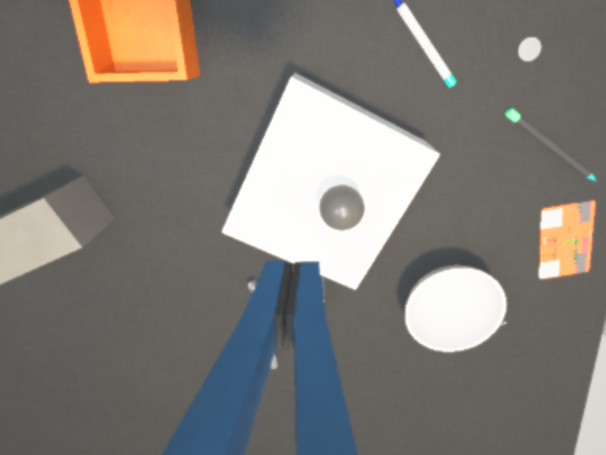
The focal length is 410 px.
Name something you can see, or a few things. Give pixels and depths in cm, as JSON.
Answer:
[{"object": "ball", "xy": [341, 207], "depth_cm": 32.3}, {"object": "bowl", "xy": [455, 308], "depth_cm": 46.0}, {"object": "box", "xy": [316, 161], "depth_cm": 34.7}, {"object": "pen", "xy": [424, 41], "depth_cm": 34.0}, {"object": "coin", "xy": [528, 49], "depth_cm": 34.3}]

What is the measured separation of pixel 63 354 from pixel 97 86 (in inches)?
12.92

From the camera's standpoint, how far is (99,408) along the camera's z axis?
55.2 centimetres

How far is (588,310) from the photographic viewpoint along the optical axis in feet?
1.502

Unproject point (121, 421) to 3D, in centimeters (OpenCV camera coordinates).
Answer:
(-23.8, 25.4, 56.0)

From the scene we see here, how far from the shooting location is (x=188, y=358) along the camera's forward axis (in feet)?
1.676

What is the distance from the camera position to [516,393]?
0.516 metres

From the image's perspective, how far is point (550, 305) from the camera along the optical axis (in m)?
0.457

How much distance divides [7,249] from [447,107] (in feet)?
1.377

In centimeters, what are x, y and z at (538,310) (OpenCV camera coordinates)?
(27.5, 9.6, 46.1)

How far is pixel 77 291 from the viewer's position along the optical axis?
47.5 cm

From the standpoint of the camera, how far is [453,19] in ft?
1.109

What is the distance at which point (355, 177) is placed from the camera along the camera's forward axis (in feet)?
1.154

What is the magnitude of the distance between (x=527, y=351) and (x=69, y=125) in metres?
0.560
